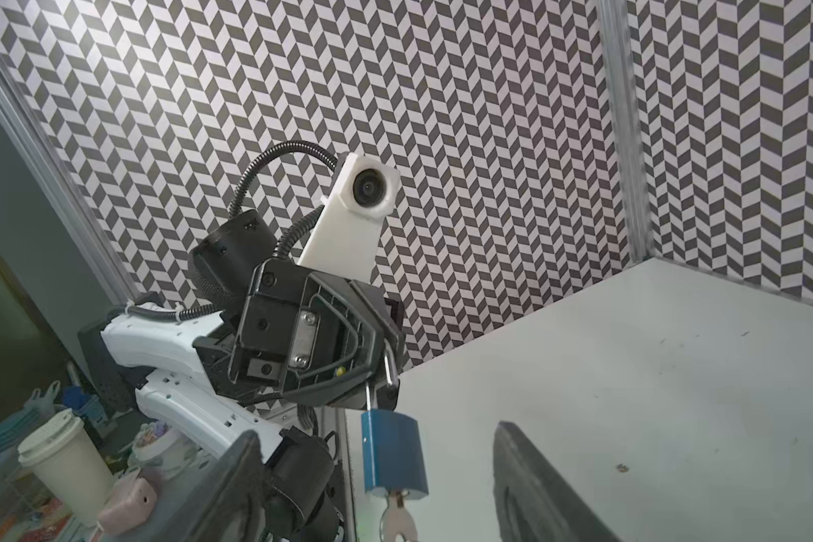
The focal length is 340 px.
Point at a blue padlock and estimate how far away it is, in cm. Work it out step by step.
Pixel: (392, 442)
Edge pixels: (363, 455), (422, 452)
Span in pixels = √((422 - 363)² + (455 - 452)²) = 59 px
Actual span ≈ 1.9 cm
Distance = focal length × actual span / span in pixels = 340 × 1.9 / 59 = 10.9 cm
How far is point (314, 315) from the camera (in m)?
0.186
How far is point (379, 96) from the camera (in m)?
0.628
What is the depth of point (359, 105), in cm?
62.6
